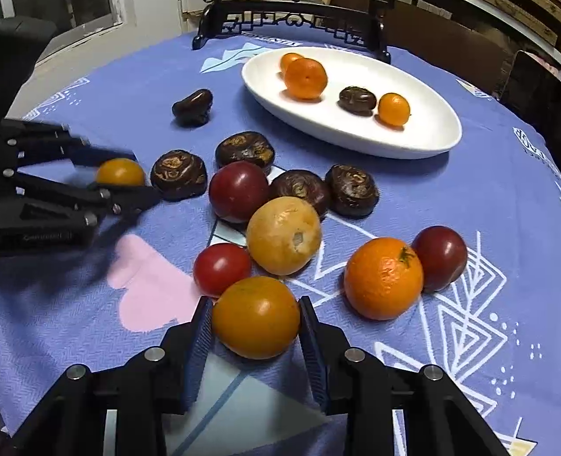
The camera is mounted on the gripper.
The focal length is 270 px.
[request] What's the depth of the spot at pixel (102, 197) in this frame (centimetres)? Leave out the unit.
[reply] 12.7
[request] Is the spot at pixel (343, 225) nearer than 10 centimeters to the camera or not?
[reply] No.
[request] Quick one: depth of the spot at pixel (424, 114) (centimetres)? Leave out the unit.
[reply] 28.3
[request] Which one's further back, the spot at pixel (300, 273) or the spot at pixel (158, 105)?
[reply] spot at pixel (158, 105)
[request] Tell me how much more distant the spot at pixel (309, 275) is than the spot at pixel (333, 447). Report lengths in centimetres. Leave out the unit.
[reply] 6.1
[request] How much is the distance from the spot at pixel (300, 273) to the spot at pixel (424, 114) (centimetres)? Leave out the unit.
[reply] 27.1
